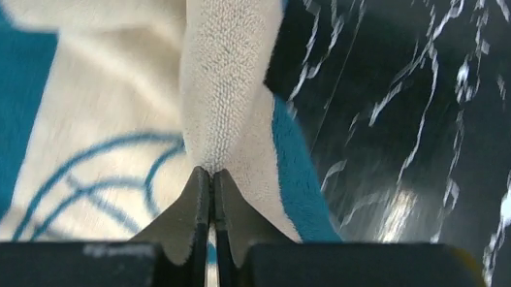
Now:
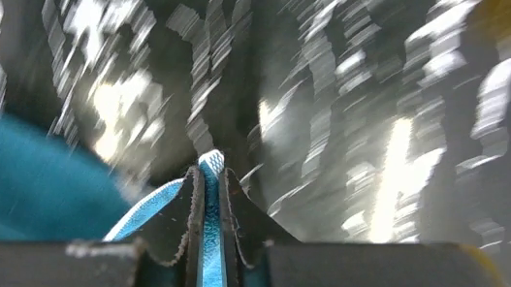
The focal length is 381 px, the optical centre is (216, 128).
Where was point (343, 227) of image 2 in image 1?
hidden
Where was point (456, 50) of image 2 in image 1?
out of view
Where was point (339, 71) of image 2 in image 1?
[458, 77]
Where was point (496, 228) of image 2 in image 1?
out of view
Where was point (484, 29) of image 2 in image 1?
out of view
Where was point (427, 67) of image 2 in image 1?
out of view
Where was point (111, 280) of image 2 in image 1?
on the gripper
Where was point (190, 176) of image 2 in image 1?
on the gripper
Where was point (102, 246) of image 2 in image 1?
on the gripper
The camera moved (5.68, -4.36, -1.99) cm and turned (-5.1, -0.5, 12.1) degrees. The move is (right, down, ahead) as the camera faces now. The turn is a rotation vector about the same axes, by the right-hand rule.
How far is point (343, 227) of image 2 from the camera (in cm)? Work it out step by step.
Same point in image 1: hidden, so can't triangulate
Estimated depth: about 25.6 cm
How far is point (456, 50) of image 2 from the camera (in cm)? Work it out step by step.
Same point in image 1: out of view, so can't triangulate
Estimated depth: about 23.3 cm
